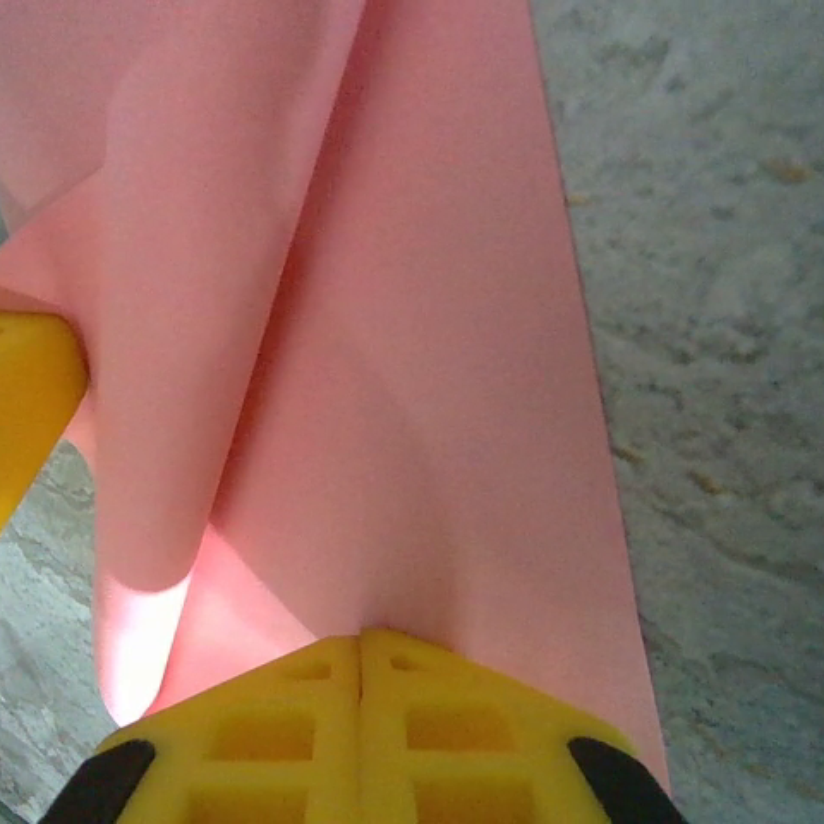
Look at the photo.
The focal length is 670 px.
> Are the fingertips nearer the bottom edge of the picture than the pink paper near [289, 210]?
yes
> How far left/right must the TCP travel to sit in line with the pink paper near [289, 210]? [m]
0.008 to the left
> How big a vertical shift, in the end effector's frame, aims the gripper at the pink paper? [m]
0.060 up
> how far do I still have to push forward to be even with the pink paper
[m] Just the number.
0.008
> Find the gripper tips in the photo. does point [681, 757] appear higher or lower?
lower
